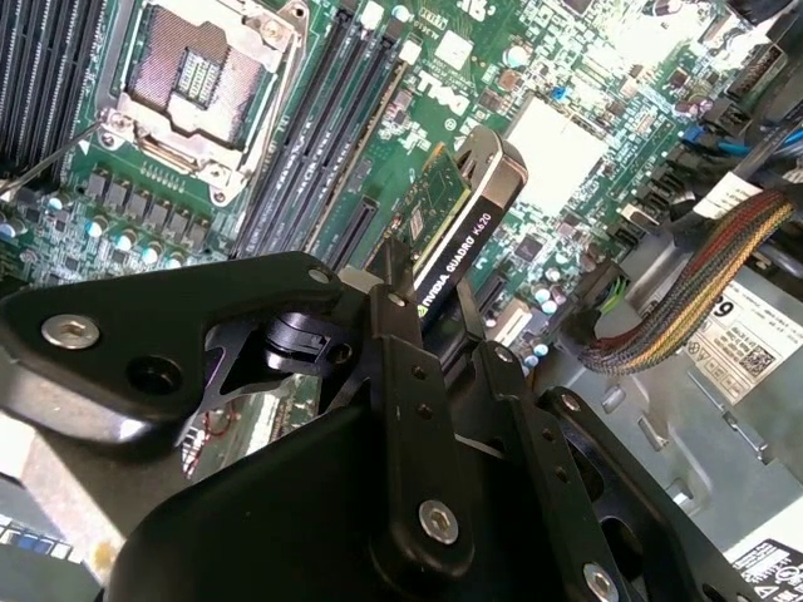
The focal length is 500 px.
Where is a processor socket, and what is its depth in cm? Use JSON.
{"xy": [210, 68], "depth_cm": 22.0}
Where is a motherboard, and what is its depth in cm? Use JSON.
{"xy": [230, 128], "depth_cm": 23.2}
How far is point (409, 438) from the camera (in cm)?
7.6
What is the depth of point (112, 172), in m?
0.24
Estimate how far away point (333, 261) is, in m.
0.27
